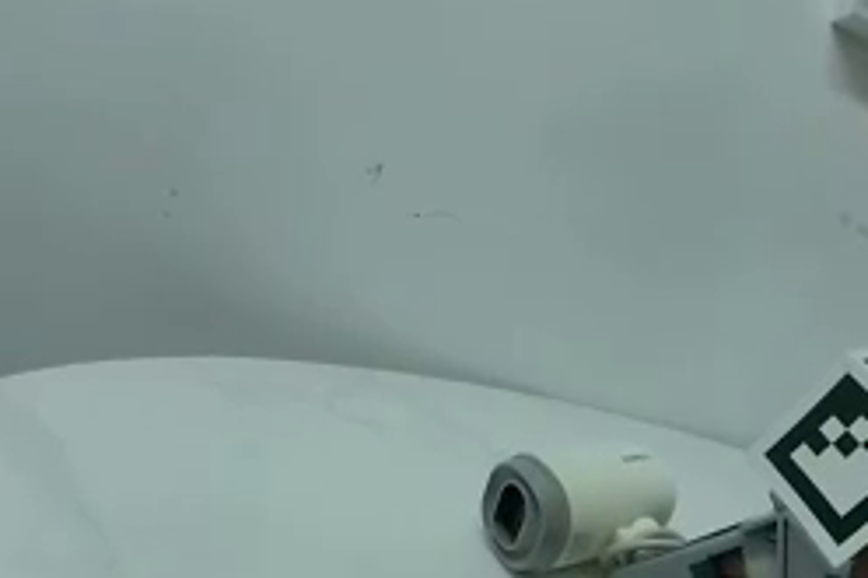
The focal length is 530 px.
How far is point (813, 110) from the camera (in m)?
0.514
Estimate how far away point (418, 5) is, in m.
0.515
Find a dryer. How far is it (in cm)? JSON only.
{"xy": [575, 506], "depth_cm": 30.1}
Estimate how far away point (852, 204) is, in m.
0.543
